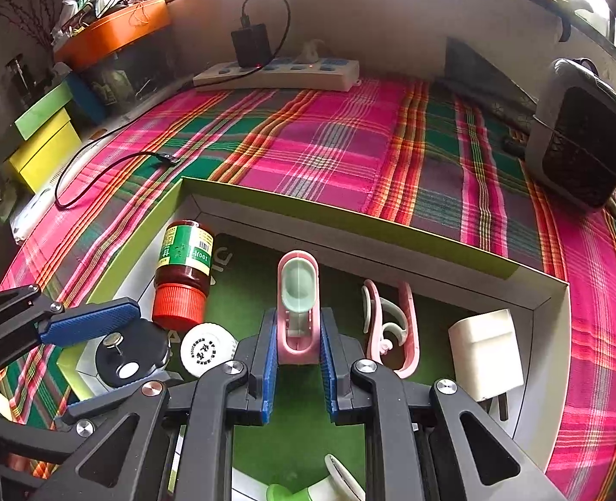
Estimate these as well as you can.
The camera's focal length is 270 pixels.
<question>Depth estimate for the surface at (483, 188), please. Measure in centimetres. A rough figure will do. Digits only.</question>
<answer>18</answer>
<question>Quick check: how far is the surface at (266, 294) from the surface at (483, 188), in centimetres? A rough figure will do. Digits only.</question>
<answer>19</answer>
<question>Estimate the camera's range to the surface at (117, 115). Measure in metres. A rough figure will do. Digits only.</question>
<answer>0.38</answer>
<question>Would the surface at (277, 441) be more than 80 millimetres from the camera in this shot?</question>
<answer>Yep</answer>
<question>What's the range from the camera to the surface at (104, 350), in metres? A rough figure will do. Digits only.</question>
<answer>0.09</answer>
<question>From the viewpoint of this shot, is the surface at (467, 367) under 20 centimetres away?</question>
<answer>Yep</answer>
